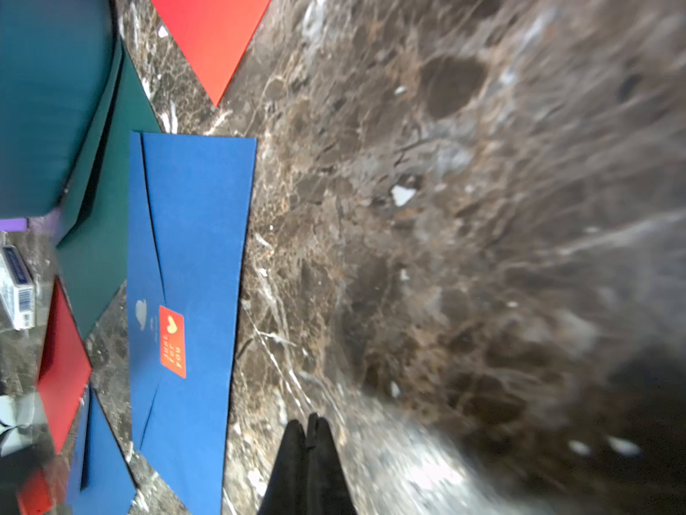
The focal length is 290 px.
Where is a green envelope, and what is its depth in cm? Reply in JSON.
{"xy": [91, 231], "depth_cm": 24.0}
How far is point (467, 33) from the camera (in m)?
0.078
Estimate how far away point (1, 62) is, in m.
0.151
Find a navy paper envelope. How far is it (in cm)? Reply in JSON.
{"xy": [191, 174], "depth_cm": 15.4}
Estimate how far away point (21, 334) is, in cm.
44.3
